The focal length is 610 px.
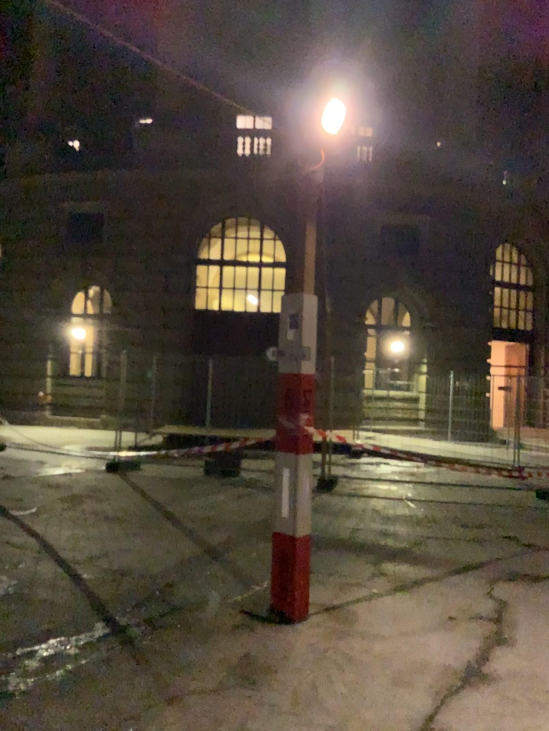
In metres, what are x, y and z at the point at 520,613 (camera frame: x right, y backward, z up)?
(1.63, -4.05, -1.70)

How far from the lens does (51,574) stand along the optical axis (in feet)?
13.9

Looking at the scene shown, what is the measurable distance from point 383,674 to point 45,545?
117 inches

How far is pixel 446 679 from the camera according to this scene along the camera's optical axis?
3.03 m

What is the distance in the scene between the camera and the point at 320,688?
113 inches

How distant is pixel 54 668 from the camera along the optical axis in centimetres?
291

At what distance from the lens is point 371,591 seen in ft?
14.4

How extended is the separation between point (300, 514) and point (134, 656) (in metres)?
1.27

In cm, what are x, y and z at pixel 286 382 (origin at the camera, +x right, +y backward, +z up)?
(8, -379, -16)

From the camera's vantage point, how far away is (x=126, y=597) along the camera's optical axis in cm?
391

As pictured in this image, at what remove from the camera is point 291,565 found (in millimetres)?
3758

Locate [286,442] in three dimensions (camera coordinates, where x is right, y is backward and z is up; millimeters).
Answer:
(78, -3816, -530)

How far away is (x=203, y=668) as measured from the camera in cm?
301

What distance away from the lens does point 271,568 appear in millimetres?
3816
